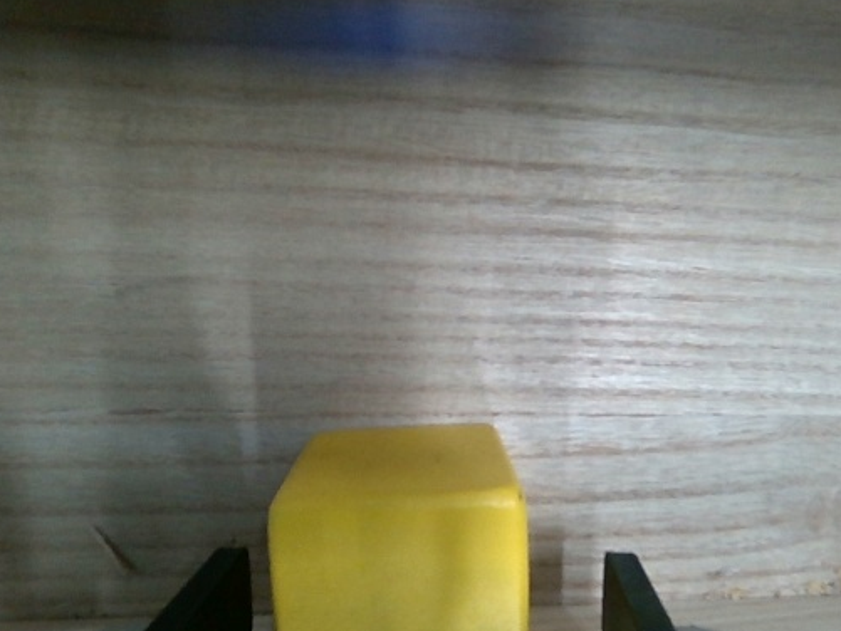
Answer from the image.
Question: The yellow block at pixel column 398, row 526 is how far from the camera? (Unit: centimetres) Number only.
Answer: 12.1

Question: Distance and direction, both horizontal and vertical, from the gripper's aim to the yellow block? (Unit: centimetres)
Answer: left by 0.4 / up by 2.9

